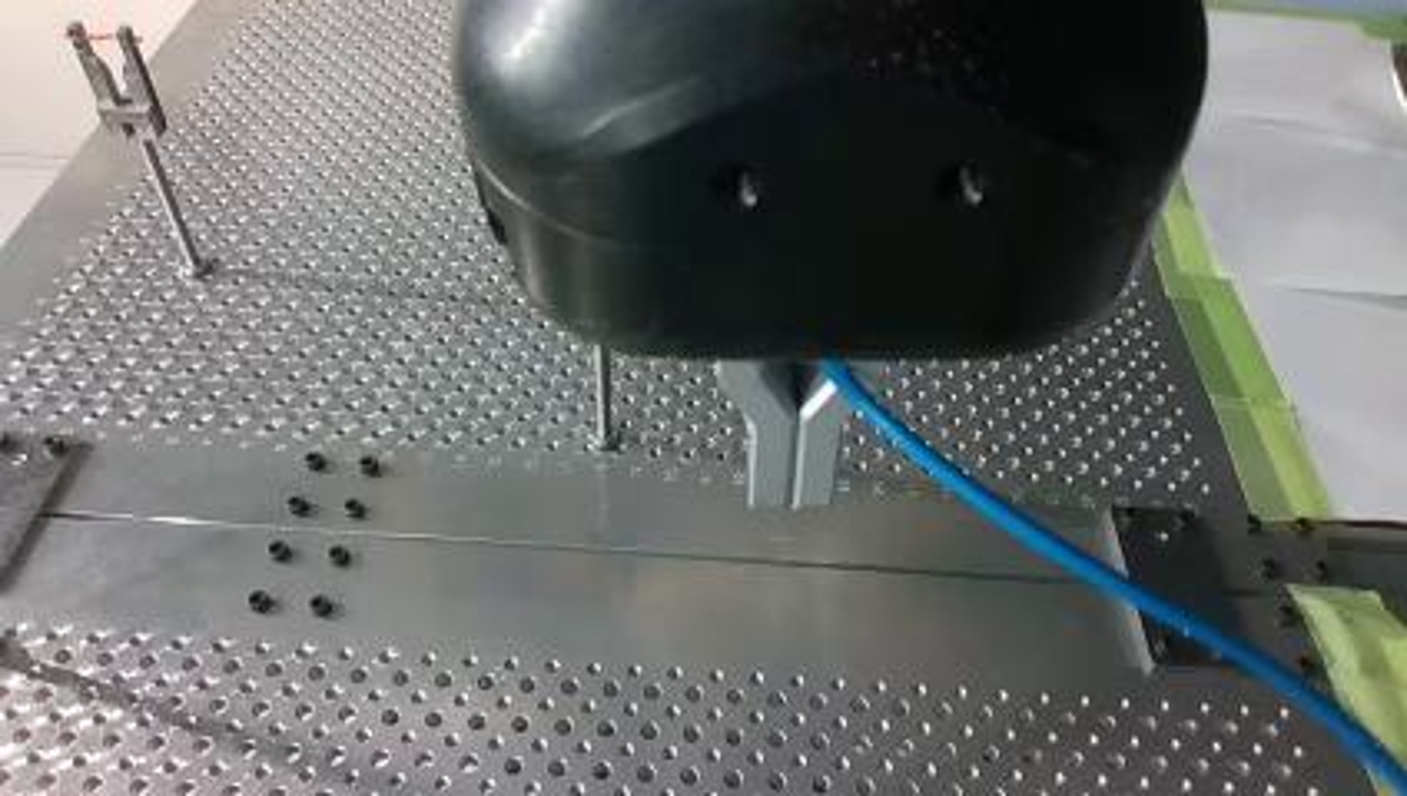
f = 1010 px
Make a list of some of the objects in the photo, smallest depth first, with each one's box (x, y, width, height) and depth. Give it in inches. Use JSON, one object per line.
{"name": "green tape", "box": [1288, 587, 119, 176], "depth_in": 20.6}
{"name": "metal post with clamp", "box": [66, 23, 143, 256], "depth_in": 22.3}
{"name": "thin metal post", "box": [594, 345, 23, 106], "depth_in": 22.9}
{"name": "green tape", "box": [1155, 182, 179, 339], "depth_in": 25.1}

